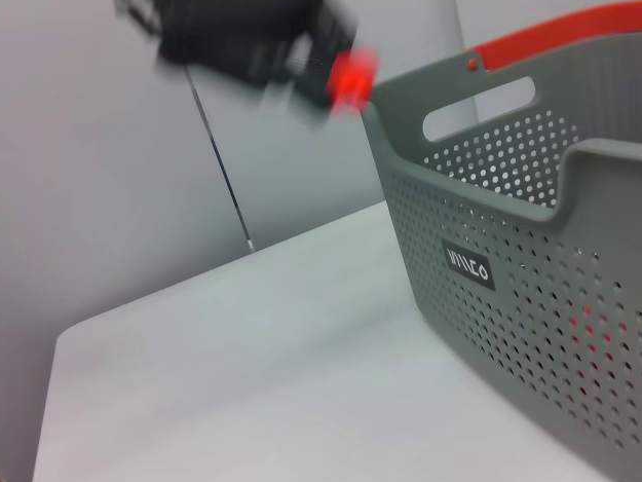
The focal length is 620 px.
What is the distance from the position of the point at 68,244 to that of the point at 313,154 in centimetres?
33.1

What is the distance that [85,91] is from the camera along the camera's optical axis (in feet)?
2.42

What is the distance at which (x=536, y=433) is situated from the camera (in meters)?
0.38

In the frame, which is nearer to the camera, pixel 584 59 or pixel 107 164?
pixel 584 59

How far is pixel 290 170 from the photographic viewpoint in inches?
33.10

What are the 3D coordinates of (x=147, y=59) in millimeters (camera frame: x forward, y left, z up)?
(746, 206, 216)

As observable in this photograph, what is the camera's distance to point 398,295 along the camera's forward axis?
1.930ft

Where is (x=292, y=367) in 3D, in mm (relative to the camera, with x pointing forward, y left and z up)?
(531, 24, -108)

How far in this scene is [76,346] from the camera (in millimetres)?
703

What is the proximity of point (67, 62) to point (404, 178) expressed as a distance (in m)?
0.48

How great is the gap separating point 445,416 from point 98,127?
544 millimetres

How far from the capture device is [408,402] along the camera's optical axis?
445 mm

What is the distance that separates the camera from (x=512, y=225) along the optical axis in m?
0.31

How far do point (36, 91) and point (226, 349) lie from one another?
38.2 cm

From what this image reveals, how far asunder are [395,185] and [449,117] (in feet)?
1.46

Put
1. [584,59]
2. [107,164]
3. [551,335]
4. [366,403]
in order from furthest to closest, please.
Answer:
[107,164] → [584,59] → [366,403] → [551,335]

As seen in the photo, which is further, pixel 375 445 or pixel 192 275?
pixel 192 275

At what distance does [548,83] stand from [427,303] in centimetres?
22.7

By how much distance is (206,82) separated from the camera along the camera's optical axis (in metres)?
0.78

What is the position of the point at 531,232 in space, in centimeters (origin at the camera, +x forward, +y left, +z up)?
(29.9, -10.1, 0.4)

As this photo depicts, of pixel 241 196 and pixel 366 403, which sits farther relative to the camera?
pixel 241 196

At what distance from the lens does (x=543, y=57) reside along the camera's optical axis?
54.0 cm

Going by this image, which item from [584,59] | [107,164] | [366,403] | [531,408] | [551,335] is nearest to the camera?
[551,335]
